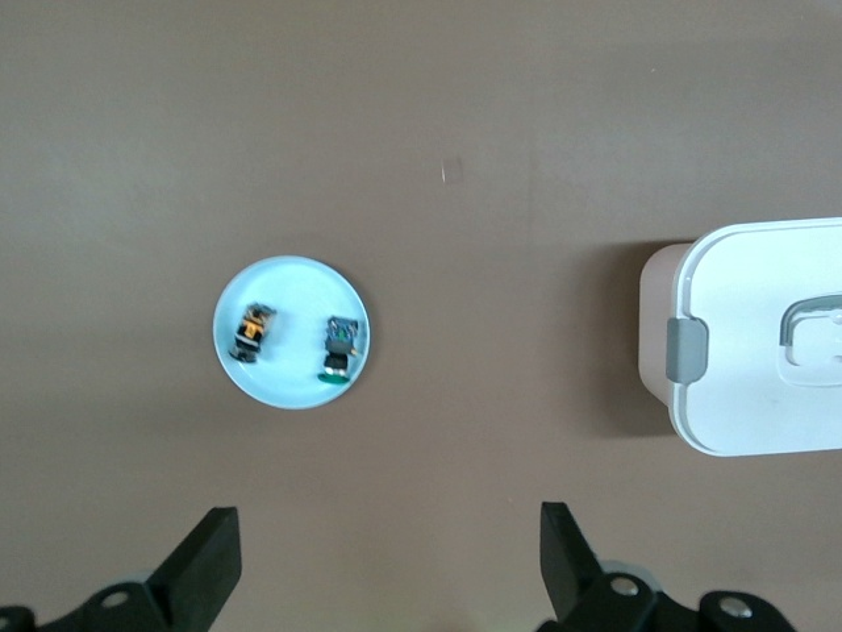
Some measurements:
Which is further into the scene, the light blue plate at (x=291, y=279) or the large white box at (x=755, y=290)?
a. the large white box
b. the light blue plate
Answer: b
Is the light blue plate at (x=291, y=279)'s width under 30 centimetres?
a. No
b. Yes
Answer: b
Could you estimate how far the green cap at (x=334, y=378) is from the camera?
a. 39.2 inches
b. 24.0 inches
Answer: b
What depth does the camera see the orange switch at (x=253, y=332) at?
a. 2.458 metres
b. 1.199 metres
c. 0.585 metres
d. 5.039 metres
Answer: c
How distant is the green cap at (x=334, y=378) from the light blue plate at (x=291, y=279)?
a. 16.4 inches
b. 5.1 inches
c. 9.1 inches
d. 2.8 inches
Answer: b
